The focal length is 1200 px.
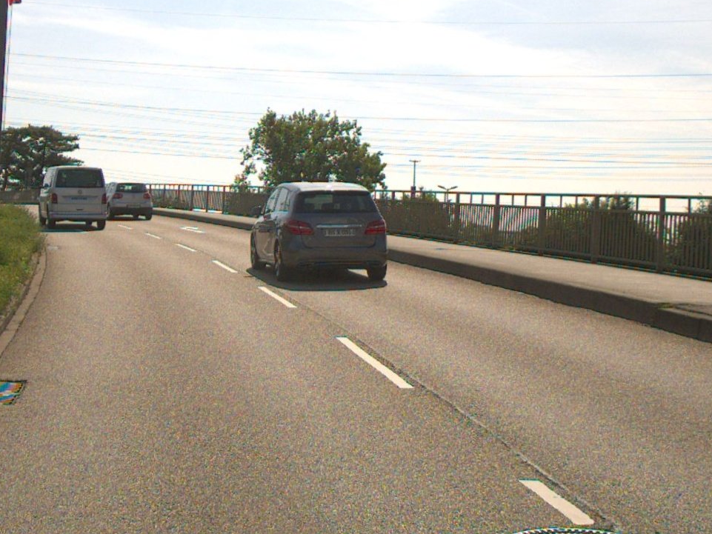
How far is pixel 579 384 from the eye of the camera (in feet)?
31.8

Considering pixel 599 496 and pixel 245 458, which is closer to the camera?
pixel 599 496

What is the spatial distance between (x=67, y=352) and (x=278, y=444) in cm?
445

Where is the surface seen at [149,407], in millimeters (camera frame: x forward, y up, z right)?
(8449, -953, -1466)

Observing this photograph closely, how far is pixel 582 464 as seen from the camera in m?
6.93

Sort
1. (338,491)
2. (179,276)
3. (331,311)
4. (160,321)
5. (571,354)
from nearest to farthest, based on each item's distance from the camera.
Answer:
1. (338,491)
2. (571,354)
3. (160,321)
4. (331,311)
5. (179,276)

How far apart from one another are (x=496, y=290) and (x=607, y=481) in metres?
11.4

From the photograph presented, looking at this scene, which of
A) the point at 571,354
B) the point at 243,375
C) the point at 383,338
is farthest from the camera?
the point at 383,338

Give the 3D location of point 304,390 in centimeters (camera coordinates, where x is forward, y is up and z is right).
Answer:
(937, -91, -40)

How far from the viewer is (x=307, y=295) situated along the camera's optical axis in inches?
664

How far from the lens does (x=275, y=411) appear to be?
8.44 meters

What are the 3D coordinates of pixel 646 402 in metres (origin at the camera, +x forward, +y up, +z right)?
(8.95, -0.92, 2.08)

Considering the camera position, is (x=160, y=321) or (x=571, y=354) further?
(x=160, y=321)

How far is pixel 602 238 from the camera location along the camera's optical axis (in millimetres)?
22410

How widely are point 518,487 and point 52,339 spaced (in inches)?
276

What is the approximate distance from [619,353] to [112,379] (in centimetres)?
471

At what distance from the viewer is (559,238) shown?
2425 centimetres

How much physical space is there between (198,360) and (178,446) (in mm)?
3557

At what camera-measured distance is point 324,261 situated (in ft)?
59.5

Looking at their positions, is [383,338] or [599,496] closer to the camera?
[599,496]

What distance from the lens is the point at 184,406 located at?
8546 millimetres

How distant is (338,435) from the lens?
771 centimetres

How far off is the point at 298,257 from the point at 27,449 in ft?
36.8
